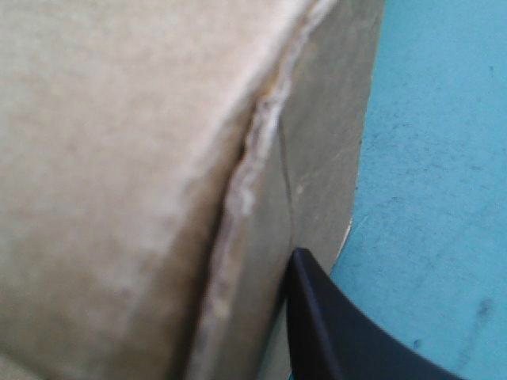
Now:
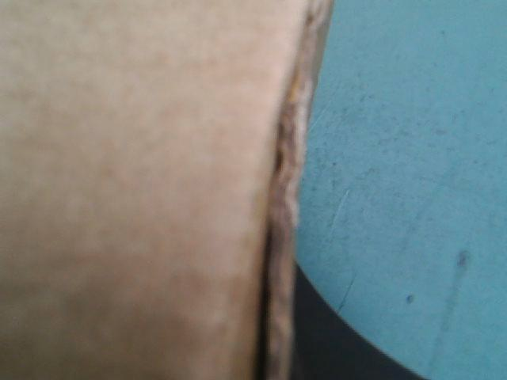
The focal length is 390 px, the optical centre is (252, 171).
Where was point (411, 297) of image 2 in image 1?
[419, 341]
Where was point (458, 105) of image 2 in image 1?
[500, 143]
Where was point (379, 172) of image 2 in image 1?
[402, 202]
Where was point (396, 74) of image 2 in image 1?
[435, 105]
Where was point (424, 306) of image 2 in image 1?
[432, 353]
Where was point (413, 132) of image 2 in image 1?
[446, 166]
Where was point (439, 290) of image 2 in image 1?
[452, 339]
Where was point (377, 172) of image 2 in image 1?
[400, 202]
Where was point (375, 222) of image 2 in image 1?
[390, 253]
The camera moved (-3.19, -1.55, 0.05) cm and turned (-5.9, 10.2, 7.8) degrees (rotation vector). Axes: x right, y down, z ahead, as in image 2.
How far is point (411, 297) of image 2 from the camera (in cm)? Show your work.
Match in image 1: (419, 341)
Lens distortion: small
Without the rotation = (419, 341) rotated by (5.9, -10.2, -7.8) degrees = (354, 269)
Parallax in x = 354 - 411 = -57 px
Pixels from centre = 354 - 252 = 102 px
Depth = (focal length * move right - pixels from centre * move ahead) / parallax = (390 * (-3.19) - 102 * 0.05) / (-57) = (-1244.1 - 5.1) / (-57) = -1249.2 / (-57) = 21.9 cm
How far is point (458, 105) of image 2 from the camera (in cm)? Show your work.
Match in image 1: (500, 143)
Lens distortion: small
Without the rotation = (500, 143) rotated by (5.9, -10.2, -7.8) degrees = (407, 80)
Parallax in x = 407 - 458 = -51 px
Pixels from centre = 407 - 252 = 155 px
Depth = (focal length * move right - pixels from centre * move ahead) / parallax = (390 * (-3.19) - 155 * 0.05) / (-51) = (-1244.1 - 7.75) / (-51) = -1251.85 / (-51) = 24.5 cm
